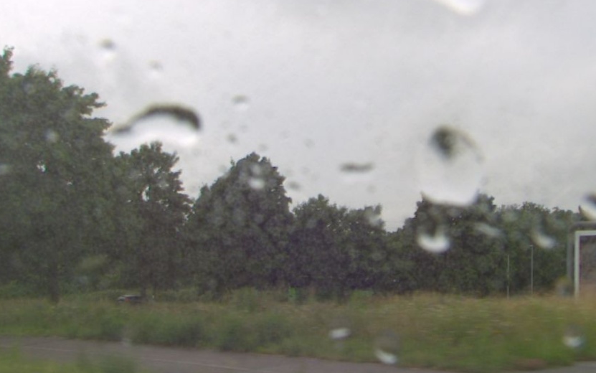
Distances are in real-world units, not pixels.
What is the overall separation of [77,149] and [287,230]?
1123 inches

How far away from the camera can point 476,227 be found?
211 ft

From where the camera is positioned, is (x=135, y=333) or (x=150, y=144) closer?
(x=135, y=333)

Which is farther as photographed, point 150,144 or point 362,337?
point 150,144

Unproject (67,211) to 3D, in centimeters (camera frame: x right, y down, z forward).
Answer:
(-1113, 118, 3434)

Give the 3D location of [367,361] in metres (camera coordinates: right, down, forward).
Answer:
(1.14, 2.75, 11.28)

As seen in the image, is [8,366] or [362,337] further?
[362,337]

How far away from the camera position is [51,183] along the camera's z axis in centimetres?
3251

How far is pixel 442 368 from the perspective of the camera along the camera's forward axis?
1031 cm

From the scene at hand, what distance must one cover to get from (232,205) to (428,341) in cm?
4692

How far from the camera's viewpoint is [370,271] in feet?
204

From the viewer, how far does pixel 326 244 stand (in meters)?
64.1

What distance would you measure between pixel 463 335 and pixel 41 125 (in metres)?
26.6

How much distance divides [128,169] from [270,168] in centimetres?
1987

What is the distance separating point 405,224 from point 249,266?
60.3 ft

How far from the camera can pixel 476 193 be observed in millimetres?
70092

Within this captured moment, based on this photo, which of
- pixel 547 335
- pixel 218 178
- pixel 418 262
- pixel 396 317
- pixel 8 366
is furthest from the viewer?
pixel 418 262

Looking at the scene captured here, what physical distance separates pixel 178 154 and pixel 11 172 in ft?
78.8

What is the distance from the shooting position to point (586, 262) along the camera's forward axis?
43640 mm

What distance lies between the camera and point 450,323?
44.5 feet

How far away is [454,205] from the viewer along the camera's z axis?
66.0 meters

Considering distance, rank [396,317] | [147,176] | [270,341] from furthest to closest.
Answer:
[147,176] > [396,317] > [270,341]

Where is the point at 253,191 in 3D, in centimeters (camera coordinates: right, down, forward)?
(-374, 51, 5981)
